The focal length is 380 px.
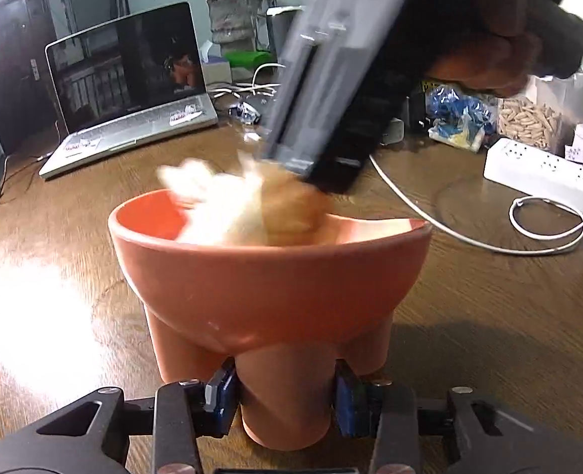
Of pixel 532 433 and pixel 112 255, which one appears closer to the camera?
pixel 532 433

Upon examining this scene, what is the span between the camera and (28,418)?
17.1 centimetres

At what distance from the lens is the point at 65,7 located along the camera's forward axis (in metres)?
2.528

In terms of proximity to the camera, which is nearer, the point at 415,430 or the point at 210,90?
the point at 415,430

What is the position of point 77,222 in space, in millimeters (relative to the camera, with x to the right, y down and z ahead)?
(-234, -20, 363)

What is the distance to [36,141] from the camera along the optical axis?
73.8 centimetres

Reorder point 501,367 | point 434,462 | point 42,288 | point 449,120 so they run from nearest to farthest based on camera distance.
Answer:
point 434,462, point 501,367, point 42,288, point 449,120

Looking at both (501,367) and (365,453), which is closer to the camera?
(365,453)

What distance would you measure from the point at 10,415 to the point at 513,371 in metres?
0.311

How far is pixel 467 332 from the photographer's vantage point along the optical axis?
19.8 cm

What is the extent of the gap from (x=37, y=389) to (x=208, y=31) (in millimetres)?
1032

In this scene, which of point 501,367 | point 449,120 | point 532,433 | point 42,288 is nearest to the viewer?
point 532,433

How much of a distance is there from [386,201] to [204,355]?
0.236 metres

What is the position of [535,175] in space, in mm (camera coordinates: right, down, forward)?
(233, -64, 301)

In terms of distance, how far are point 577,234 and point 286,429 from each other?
0.296m

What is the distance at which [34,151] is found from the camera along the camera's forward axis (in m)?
0.660

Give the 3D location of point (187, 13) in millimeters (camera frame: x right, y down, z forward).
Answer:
(-203, -454, 634)

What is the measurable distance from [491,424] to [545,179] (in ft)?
1.017

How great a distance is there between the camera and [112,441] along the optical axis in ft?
0.226

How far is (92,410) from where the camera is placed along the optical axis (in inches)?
3.05

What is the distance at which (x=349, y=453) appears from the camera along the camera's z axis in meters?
0.149

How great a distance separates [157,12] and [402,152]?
567 mm

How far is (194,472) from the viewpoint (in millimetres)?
57
